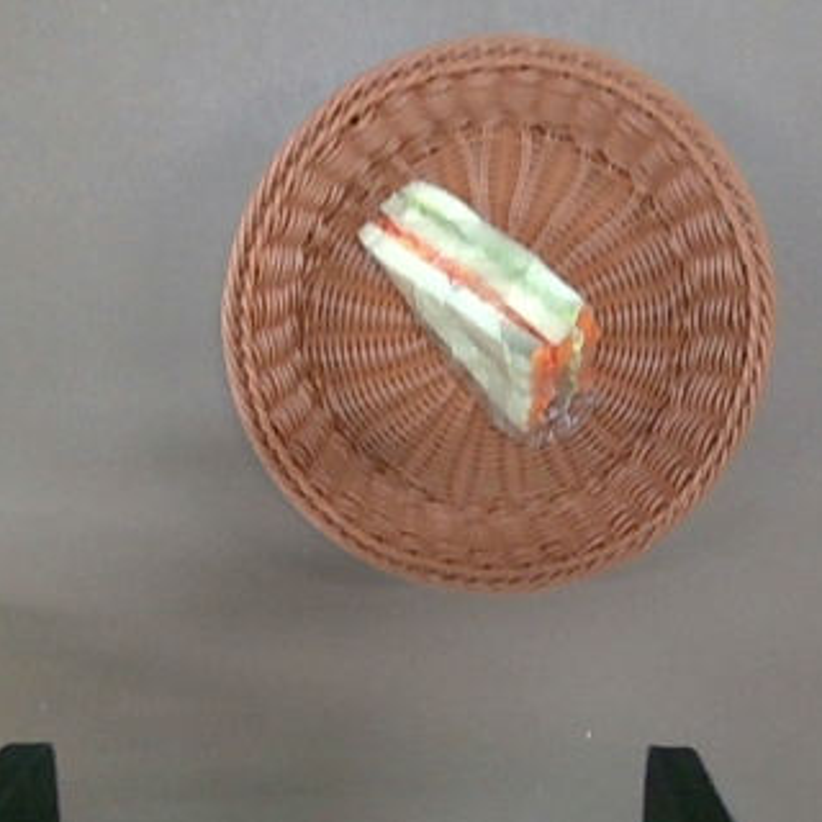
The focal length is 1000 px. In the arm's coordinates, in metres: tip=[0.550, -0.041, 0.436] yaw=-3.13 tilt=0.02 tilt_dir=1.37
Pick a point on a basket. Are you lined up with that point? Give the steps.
Basket: pixel (301, 402)
Going straight down, the gripper lands at: (411, 397)
Gap right in the image ≈ -0.062 m
Gap up in the image ≈ 0.000 m
Image right, in the arm's axes = (cos(yaw), sin(yaw)) = (cos(-3.13), sin(-3.13)) = (-1.000, -0.012)
Image up, in the arm's axes = (-sin(yaw), cos(yaw)) = (0.012, -1.000)
Move = gap right * image right + gap up * image up = -0.062 * (-1.000, -0.012) + 0.000 * (0.012, -1.000) = (0.062, 0.001) m
Goal = tip + move = (0.550, -0.041) + (0.062, 0.001) = (0.612, -0.040) m
Distance to move = sqrt(0.062^2 + 0.001^2) = 0.062 m
Lined up (within 0.02 m)? 0.062 >= 0.02, so no
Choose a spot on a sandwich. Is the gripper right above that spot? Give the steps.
Sandwich: pixel (476, 301)
Going straight down, the gripper lands at: (411, 397)
Gap right in the image ≈ 0.034 m
Gap up in the image ≈ 0.058 m
Image right, in the arm's axes = (cos(yaw), sin(yaw)) = (cos(-3.13), sin(-3.13)) = (-1.000, -0.012)
Image up, in the arm's axes = (-sin(yaw), cos(yaw)) = (0.012, -1.000)
Move = gap right * image right + gap up * image up = 0.034 * (-1.000, -0.012) + 0.058 * (0.012, -1.000) = (-0.033, -0.058) m
Goal = tip + move = (0.550, -0.041) + (-0.033, -0.058) = (0.517, -0.099) m
Distance to move = sqrt((-0.033)^2 + (-0.058)^2) = 0.067 m
Lined up (within 0.02 m)? 0.067 >= 0.02, so no
